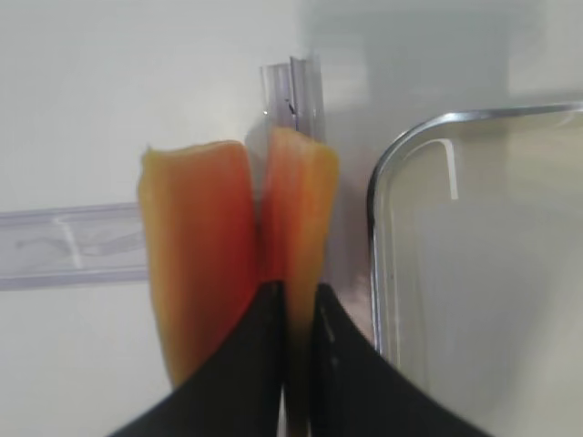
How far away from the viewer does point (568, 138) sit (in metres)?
0.17

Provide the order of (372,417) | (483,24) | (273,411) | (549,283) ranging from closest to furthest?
(372,417) → (273,411) → (483,24) → (549,283)

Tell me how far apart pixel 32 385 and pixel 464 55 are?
241 mm

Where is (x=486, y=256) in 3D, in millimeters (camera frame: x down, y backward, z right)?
(23, -182, 79)

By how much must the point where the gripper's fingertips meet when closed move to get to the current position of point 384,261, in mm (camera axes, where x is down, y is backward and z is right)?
(-2, -62, 37)

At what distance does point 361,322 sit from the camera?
0.19 meters

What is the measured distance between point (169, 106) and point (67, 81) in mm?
42

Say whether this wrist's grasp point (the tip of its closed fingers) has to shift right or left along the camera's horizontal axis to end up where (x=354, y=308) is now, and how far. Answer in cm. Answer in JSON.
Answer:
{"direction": "right", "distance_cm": 2.5}

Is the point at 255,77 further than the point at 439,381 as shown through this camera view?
No

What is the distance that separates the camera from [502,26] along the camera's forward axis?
16.0cm

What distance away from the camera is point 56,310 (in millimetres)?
205

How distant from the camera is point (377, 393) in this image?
6.9 centimetres

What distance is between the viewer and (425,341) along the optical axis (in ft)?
0.63

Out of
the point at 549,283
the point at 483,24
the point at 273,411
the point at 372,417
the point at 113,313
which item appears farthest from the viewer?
the point at 113,313

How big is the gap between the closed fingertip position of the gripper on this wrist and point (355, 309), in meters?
0.08

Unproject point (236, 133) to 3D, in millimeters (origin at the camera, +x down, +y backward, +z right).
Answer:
(-26, -178, -22)

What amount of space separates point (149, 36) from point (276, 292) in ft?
0.39

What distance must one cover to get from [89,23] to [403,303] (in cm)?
16.8

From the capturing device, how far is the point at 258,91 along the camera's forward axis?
173 millimetres

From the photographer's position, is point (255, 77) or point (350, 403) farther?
point (255, 77)

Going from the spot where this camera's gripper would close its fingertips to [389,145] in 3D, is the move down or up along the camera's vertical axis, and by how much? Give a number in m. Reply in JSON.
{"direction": "up", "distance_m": 0.049}

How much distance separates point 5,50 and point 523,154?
0.21 metres

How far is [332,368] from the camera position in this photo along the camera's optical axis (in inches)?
3.05

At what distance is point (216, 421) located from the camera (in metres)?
0.06

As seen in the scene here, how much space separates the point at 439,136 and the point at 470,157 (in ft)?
0.05

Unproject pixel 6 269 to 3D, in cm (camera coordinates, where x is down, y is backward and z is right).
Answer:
(3.2, -20.2, -12.8)

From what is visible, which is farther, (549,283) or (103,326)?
(103,326)
